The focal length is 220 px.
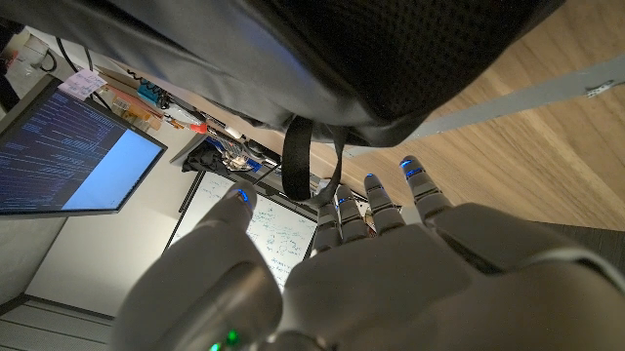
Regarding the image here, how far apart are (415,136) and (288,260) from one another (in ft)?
6.65

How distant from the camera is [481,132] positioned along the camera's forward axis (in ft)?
0.60

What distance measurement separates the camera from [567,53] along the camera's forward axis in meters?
0.11

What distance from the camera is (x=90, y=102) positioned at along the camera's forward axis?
24.12 inches

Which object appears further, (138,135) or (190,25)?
(138,135)

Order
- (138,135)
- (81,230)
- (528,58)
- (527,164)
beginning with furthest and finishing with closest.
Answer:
(81,230) > (138,135) > (527,164) > (528,58)

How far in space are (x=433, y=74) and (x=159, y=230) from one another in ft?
7.95

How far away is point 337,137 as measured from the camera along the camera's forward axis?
147 millimetres

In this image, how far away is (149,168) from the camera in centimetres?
106.7

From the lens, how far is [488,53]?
0.07 m

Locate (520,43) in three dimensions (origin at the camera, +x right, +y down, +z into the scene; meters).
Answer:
(0.109, -0.070, 0.114)

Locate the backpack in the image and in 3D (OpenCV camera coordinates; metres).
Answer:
[391, 58], at (0.032, -0.048, 0.089)

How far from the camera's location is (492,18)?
0.235ft

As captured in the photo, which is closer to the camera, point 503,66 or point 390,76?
point 390,76

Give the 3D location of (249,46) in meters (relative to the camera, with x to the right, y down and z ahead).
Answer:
(-0.027, -0.055, 0.092)

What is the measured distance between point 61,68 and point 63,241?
4.639ft

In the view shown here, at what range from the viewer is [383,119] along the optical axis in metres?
0.10

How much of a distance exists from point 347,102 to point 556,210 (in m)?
0.30
